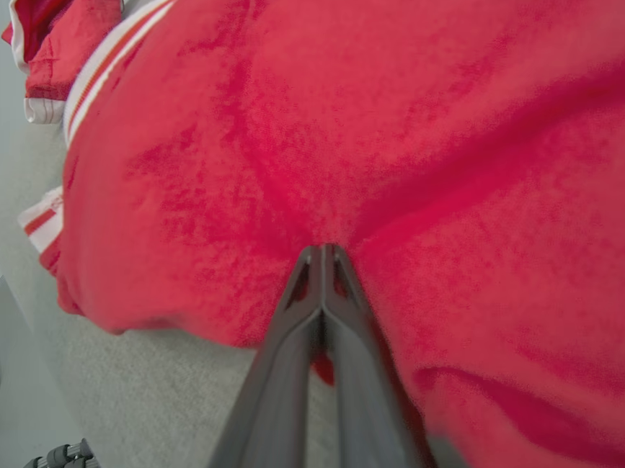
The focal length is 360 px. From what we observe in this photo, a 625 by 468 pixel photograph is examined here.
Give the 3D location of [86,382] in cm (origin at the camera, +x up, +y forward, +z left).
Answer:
(-6.8, 15.9, 10.3)

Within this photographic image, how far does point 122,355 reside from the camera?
0.150 metres

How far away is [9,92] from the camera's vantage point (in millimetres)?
801

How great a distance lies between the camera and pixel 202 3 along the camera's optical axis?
0.115 metres

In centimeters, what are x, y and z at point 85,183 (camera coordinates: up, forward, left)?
(1.7, 11.5, 7.5)

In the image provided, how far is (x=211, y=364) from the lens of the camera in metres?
0.122

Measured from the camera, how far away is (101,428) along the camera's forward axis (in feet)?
0.478

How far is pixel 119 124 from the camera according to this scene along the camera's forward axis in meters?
0.110

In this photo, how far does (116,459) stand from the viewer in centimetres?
13.7

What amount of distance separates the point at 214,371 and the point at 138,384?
1.66 inches

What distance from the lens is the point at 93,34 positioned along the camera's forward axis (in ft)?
1.008

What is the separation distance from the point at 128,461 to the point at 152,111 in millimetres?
128

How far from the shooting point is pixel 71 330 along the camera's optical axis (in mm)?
177

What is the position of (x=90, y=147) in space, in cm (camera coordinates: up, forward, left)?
(2.9, 11.6, 7.4)
